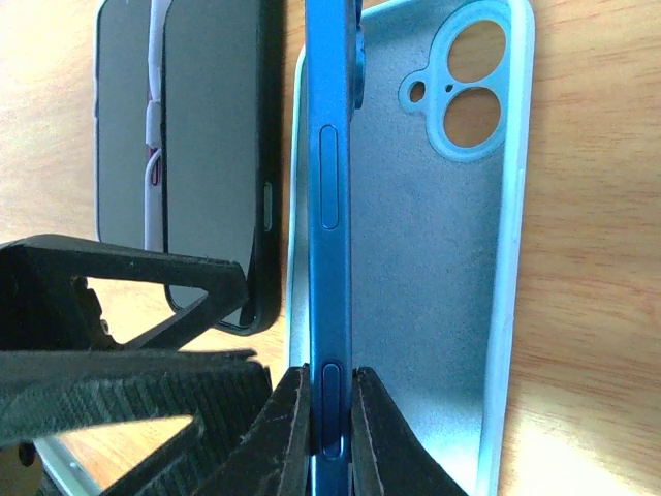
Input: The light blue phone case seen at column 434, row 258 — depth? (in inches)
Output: 4.7in.
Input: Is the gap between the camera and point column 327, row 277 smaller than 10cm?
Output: Yes.
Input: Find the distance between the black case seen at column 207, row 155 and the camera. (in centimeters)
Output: 17.6cm.
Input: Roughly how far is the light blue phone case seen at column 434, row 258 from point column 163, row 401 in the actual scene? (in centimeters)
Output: 8.1cm.
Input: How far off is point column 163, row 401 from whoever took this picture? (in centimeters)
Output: 7.1cm.
